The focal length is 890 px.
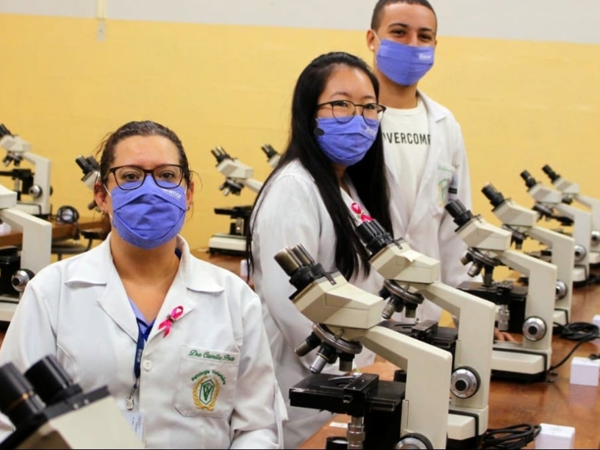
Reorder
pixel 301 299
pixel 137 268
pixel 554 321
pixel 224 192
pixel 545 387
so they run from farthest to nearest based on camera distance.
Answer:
1. pixel 224 192
2. pixel 554 321
3. pixel 545 387
4. pixel 137 268
5. pixel 301 299

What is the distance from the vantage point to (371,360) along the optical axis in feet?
7.94

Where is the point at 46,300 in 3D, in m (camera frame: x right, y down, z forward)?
(-0.47, 0.14, 1.64)

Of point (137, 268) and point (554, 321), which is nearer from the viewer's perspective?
point (137, 268)

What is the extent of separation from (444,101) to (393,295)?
12.2 ft

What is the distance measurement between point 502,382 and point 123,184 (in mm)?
1142

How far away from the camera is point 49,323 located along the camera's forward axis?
163 cm

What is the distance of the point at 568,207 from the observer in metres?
4.20

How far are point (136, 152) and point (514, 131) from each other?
3.92 m

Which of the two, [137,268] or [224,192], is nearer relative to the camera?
[137,268]

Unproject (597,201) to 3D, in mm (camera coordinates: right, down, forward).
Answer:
(1510, -119, 4521)

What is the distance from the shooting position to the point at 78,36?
596cm

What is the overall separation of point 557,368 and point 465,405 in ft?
2.36

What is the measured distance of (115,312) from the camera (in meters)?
1.66

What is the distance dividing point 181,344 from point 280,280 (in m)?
0.48

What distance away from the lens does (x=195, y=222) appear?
5845mm

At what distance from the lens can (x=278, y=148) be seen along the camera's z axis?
5.69 m

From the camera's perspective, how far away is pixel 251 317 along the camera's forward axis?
1752 millimetres

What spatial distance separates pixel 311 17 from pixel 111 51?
4.50 feet

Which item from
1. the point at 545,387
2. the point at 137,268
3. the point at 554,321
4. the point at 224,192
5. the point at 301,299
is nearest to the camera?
the point at 301,299

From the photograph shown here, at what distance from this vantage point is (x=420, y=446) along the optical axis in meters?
1.52

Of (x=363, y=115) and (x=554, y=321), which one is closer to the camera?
(x=363, y=115)

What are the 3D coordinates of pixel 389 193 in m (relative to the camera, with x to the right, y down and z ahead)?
(0.25, -0.09, 2.51)
